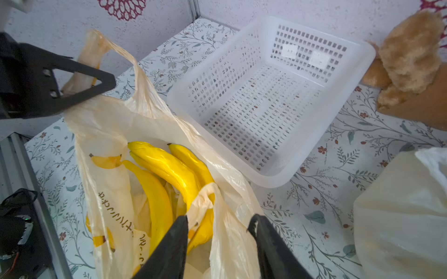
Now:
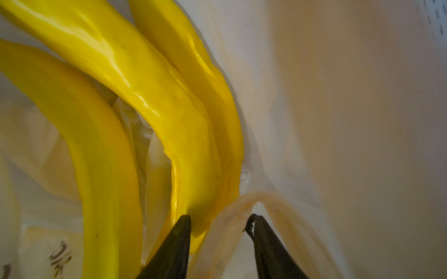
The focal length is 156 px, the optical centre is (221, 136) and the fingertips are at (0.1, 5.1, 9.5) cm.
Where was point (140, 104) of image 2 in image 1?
[176, 180]
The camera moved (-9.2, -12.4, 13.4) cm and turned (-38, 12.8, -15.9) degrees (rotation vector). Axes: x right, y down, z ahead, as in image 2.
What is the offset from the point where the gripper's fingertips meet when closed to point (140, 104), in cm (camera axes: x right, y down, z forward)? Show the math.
In image 1: (176, 180)
Lens distortion: small, but non-square pixels can throw off triangulation
Depth by eye ~ 9.1 cm
Right of the camera = (x - centre x) * depth / focal length = (140 - 221) * 9.1 / 156 = -4.7 cm
Down from the camera = (y - centre y) * depth / focal length = (104 - 136) * 9.1 / 156 = -1.9 cm
From the fingertips = (right, down, depth) - fingertips = (-4.7, -1.9, 9.1) - (0.1, 5.1, 9.5) = (-4.8, -7.0, -0.4) cm
Between the fingers? no
